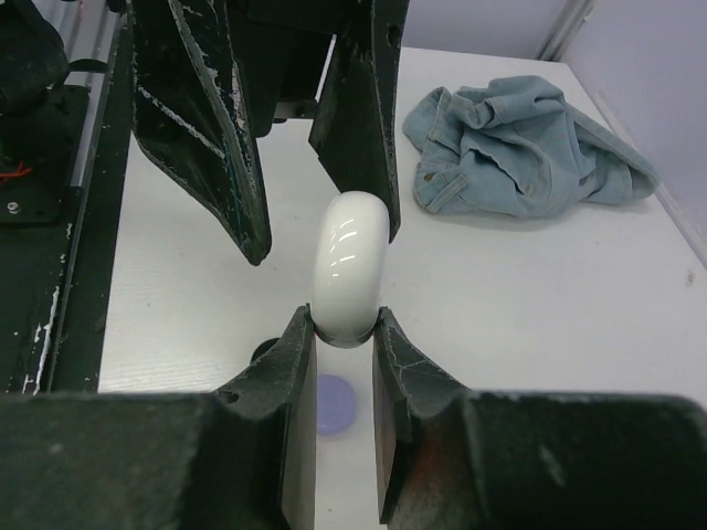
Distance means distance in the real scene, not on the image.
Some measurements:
(1) Let me check the distance from pixel column 357, row 421 to pixel column 298, row 178. Tell me briefly.
Solution: Around 10.8 inches, point to point.
(2) i need the depth for pixel column 63, row 241
Tell me briefly.
Solution: It's about 15.6 inches away.
(3) Can you tell how far pixel column 228, row 347 is from the camera? Tell me briefly.
Solution: It's roughly 14.8 inches from the lens.
(4) Estimate the true distance between pixel column 649, row 265 and pixel column 339, row 157. Tell me briefly.
Solution: My estimate is 20.3 inches.
(5) what is distance of pixel column 339, row 157 to the camera
Tell me briefly.
Solution: Maybe 7.3 inches.
(6) How much more distant from the viewpoint is pixel column 649, row 265 than pixel column 357, row 421? Tell me briefly.
Solution: 6.7 inches farther.
